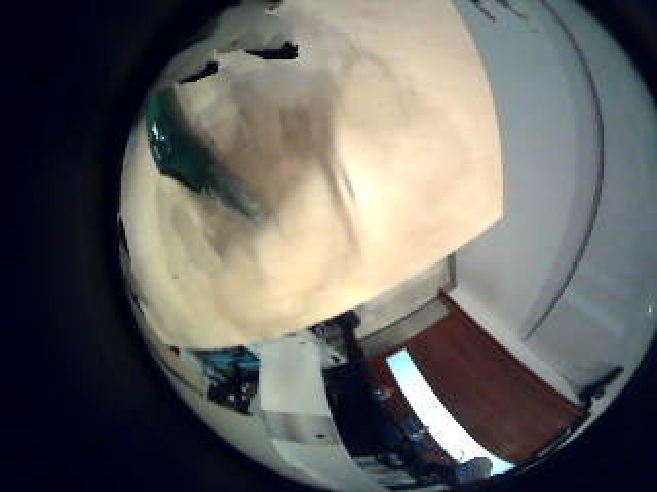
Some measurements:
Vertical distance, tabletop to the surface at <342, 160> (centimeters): 0.0
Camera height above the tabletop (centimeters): 11.1
